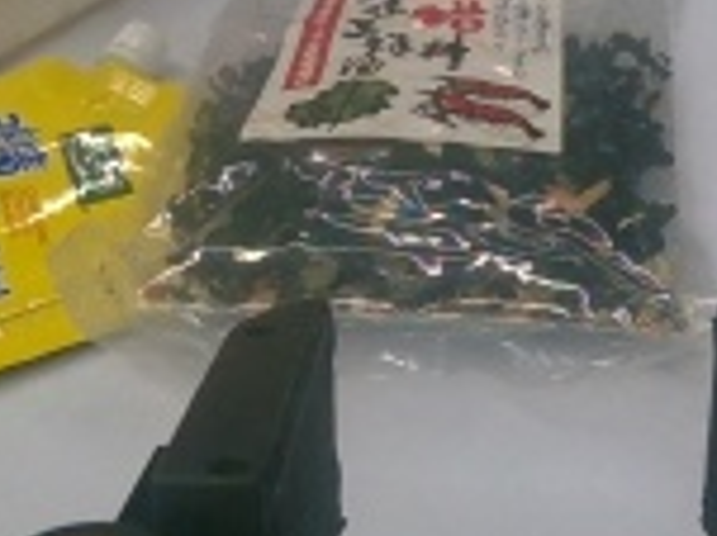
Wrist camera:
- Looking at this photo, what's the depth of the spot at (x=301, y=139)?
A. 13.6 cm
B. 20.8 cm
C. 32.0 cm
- C
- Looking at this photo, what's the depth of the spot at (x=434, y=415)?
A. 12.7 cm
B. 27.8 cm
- B
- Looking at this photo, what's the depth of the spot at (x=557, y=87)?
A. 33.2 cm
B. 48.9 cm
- A
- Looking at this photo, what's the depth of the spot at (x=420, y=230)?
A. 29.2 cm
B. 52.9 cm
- A
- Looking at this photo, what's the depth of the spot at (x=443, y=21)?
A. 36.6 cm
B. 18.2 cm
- A
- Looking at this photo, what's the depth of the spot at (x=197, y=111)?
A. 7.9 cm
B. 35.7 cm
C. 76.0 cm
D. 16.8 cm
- B
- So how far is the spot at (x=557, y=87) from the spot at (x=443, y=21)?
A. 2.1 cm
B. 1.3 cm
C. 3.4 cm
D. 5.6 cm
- D
